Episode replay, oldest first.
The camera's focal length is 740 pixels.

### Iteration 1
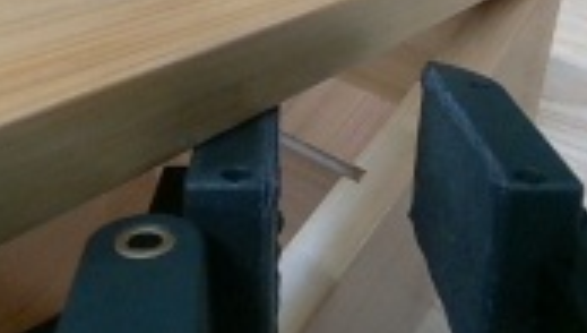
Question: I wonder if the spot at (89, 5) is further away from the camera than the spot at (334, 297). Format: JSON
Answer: {"answer": false}

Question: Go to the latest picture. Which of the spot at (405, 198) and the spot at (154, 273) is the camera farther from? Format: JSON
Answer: {"answer": "spot at (405, 198)"}


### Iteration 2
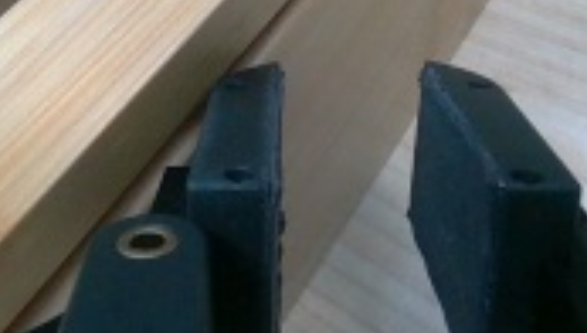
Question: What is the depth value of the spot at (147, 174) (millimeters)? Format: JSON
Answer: {"answer_mm": 85}

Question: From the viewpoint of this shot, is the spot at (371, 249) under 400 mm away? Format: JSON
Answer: {"answer": true}

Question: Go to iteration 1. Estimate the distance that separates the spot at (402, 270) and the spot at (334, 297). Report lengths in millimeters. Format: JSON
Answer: {"answer_mm": 48}

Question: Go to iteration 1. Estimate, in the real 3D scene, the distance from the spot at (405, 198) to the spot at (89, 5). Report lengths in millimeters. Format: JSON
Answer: {"answer_mm": 74}

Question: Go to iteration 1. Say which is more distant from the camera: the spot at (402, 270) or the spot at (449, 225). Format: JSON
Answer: {"answer": "spot at (402, 270)"}

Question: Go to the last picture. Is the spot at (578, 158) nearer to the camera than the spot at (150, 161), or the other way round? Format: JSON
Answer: {"answer": "spot at (150, 161)"}

